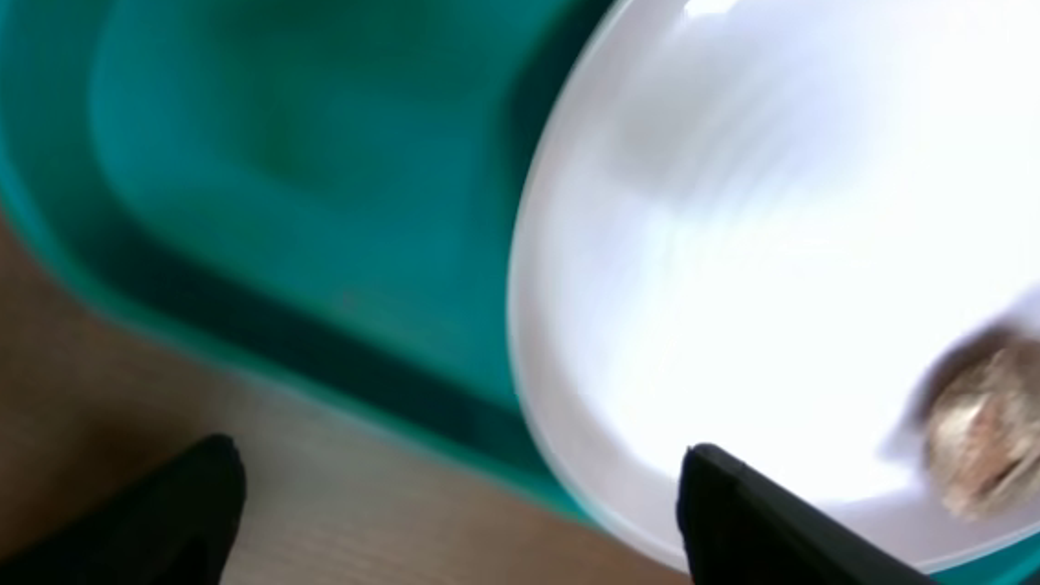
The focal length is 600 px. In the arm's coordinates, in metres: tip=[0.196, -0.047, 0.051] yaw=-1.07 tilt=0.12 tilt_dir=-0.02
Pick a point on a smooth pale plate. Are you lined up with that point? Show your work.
Smooth pale plate: pixel (784, 215)
Going straight down, the gripper lands at: (444, 308)
Gap right in the image ≈ 0.081 m
Gap up in the image ≈ 0.025 m
Image right, in the arm's axes = (cos(yaw), sin(yaw)) = (cos(-1.07), sin(-1.07)) = (0.480, -0.877)
Image up, in the arm's axes = (-sin(yaw), cos(yaw)) = (0.877, 0.480)
Move = gap right · image right + gap up · image up = 0.081 · (0.480, -0.877) + 0.025 · (0.877, 0.480) = (0.061, -0.059) m
New position = tip + move = (0.196, -0.047) + (0.061, -0.059) = (0.257, -0.106) m
Distance to move = √(0.061² + (-0.059)²) = 0.085 m
Lined up (within 0.02 m)? 0.085 ≥ 0.02, so no
